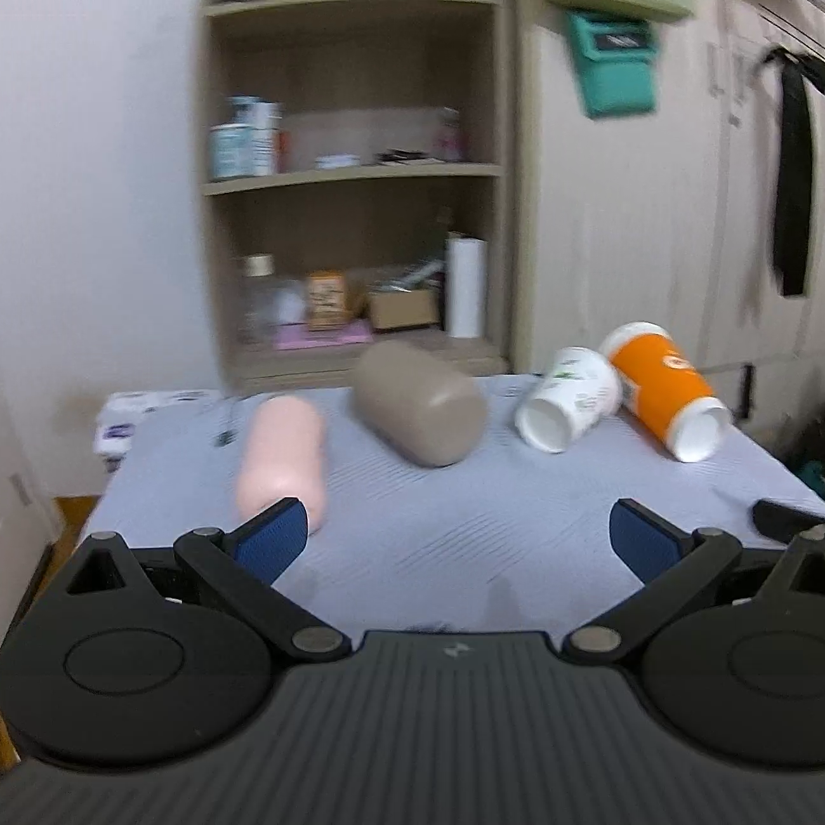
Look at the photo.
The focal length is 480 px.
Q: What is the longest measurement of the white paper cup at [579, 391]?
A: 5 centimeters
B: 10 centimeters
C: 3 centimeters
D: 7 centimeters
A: B
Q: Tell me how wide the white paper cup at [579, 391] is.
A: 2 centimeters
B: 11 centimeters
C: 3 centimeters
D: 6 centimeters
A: D
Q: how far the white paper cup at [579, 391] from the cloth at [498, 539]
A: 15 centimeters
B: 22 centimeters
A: A
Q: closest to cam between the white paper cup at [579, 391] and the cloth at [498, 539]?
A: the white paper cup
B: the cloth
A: B
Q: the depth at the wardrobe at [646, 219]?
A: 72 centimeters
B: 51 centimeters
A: A
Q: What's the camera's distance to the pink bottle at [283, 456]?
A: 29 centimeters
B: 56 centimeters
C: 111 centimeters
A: A
